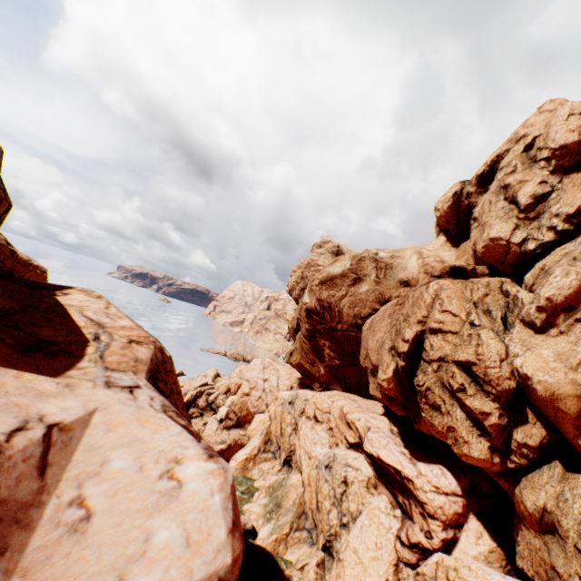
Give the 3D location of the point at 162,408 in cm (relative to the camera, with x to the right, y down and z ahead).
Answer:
(-454, 419, 1027)

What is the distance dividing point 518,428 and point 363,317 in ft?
48.1

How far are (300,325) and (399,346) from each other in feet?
57.2

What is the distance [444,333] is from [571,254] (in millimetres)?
5868

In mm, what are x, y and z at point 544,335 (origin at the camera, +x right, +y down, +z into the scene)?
(9751, 1727, 11164)

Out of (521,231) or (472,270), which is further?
(472,270)

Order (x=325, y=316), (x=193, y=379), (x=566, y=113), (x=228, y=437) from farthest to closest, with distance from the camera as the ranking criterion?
(x=193, y=379)
(x=228, y=437)
(x=325, y=316)
(x=566, y=113)

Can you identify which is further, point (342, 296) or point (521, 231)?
point (342, 296)

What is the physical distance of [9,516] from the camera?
18.3 ft

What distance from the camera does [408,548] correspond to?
621 inches

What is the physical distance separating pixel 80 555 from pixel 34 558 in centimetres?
76

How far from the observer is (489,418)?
1185 cm

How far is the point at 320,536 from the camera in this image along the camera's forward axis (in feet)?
63.2

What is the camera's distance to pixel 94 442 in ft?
25.9

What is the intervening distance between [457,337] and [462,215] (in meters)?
13.1

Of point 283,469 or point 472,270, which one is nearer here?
point 472,270

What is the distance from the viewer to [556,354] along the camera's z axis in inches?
412

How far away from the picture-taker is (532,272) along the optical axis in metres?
13.8

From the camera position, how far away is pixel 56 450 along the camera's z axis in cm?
705

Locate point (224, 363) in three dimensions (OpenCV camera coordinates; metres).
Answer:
(-17.37, 19.29, 76.69)

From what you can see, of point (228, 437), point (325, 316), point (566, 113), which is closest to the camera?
point (566, 113)

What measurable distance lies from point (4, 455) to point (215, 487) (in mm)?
4949

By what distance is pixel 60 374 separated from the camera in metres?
9.20
